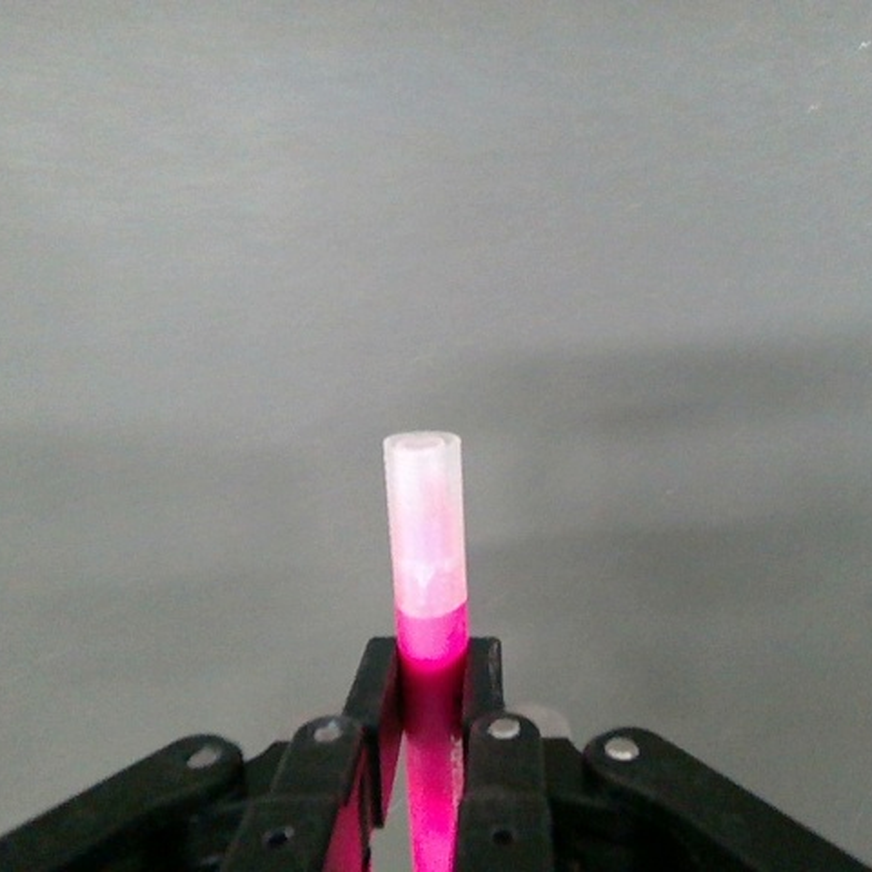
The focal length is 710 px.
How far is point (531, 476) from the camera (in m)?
0.278
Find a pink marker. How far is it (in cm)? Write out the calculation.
Position in the image: (424, 462)
Edges: (400, 653), (465, 649)
Span in pixels = √((465 - 400)² + (653 - 649)²) = 65 px
Actual span ≈ 1.4 cm
Depth = focal length · actual span / span in pixels = 710 · 1.4 / 65 = 15.3 cm
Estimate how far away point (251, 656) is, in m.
0.298
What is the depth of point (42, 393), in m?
0.267
